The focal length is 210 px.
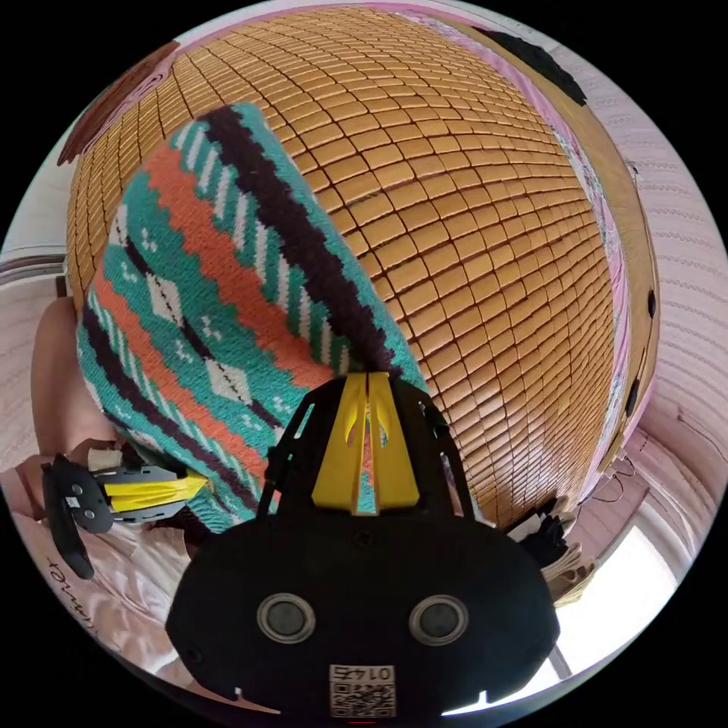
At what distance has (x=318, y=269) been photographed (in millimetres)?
165

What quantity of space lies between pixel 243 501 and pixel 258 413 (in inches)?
5.70

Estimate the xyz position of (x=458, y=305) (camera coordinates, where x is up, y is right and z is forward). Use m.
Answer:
(0.072, 0.105, 0.213)

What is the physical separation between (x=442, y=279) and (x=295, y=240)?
0.15 metres

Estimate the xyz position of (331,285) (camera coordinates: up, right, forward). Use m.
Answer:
(0.074, -0.028, 0.171)

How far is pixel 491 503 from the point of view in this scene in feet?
1.20

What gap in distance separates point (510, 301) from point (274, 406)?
0.991ft

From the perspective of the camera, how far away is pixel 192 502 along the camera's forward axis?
214mm

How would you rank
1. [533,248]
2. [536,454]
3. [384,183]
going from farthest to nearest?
[536,454]
[533,248]
[384,183]

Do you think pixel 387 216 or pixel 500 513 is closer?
pixel 387 216

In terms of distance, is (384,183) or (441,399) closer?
(384,183)

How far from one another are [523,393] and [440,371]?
176 millimetres

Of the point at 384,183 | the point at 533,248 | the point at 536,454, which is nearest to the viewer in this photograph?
the point at 384,183

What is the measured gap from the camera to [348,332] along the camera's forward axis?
0.18m

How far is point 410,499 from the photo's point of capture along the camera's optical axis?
0.189 ft

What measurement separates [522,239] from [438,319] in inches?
7.08

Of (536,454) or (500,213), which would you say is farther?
(536,454)

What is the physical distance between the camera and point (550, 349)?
0.866 ft

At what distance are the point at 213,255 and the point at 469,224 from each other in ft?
0.85

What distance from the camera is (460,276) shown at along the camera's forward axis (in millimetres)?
203

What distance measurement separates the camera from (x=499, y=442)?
299 millimetres

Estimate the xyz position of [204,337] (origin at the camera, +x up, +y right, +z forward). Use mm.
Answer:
(31, -147, 163)

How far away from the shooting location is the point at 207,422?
7.27 inches
